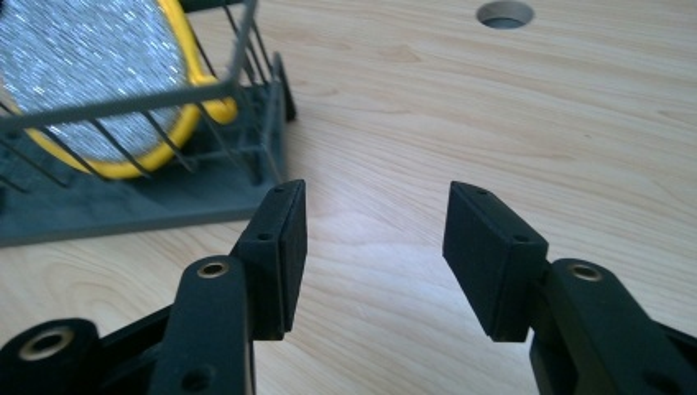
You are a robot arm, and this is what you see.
Input: Is the plate at (x=78, y=69) less than 0.29 m from the camera?
Output: Yes
Input: What's the depth of point (x=288, y=176) in this frame?
Output: Point (x=288, y=176) lies at roughly 0.258 m from the camera.
Input: Estimate how far from the lens point (x=378, y=298) is.
Output: The image puts point (x=378, y=298) at a depth of 0.199 m.
Input: What's the camera's distance to point (x=135, y=237)?
Output: The distance from the camera to point (x=135, y=237) comes out to 0.244 m.
Input: Work out how far point (x=441, y=66) is from the camera's viewpoint.
Output: Point (x=441, y=66) lies at roughly 0.302 m from the camera.
